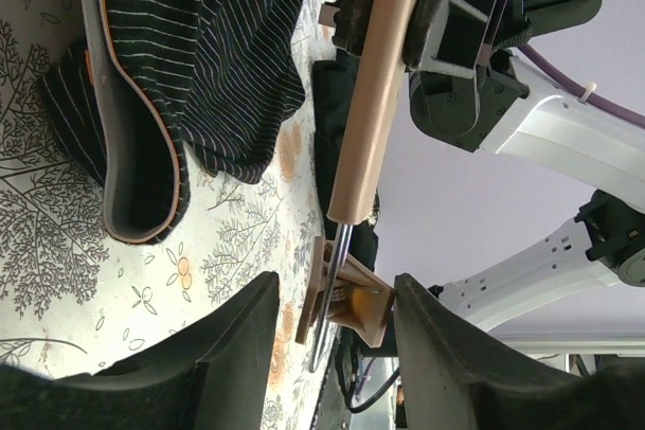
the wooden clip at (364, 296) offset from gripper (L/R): Right by 1.0cm.
